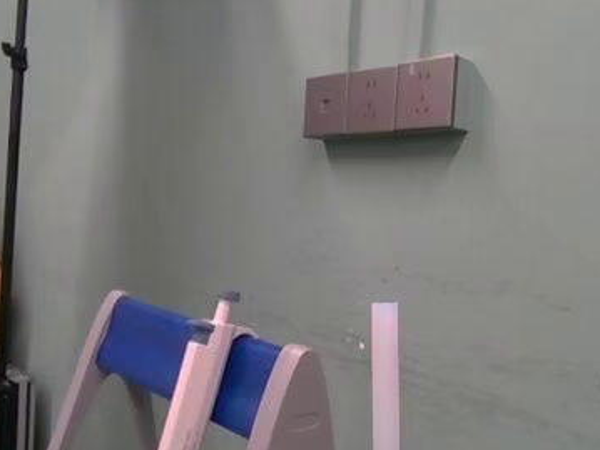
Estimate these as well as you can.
Along the camera's viewing axis, point (467,385) is 30.6 in out.
The z-distance from the camera to point (61,54) is 67.0 in.
A string stretched from point (457,380) to point (416,397) would measure 2.7 in.
Point (495,64) lies at roughly 30.7 in from the camera.
Out of point (416,397) and point (219,409), the one further from the camera is point (416,397).
In camera coordinates, point (457,380) has a depth of 31.0 in.
Point (406,395) sits 33.2 in from the camera.
